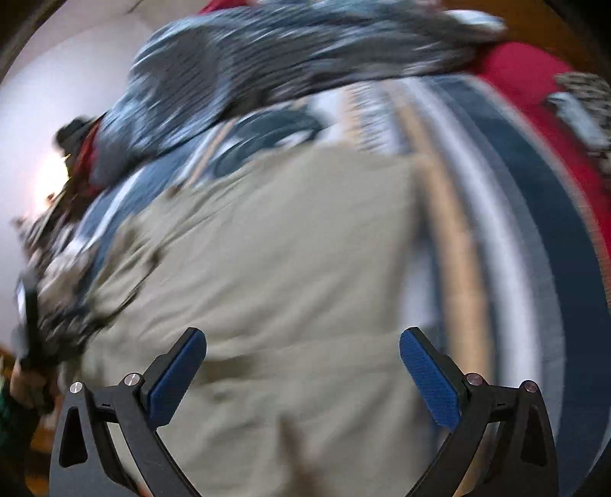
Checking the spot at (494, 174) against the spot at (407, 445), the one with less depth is the spot at (407, 445).
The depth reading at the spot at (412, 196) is 18.9 cm.
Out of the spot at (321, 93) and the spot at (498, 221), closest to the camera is the spot at (498, 221).
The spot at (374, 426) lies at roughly 11.1 cm from the camera.
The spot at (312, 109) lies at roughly 35.7 cm from the camera.
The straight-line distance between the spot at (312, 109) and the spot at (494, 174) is 31.7 cm.
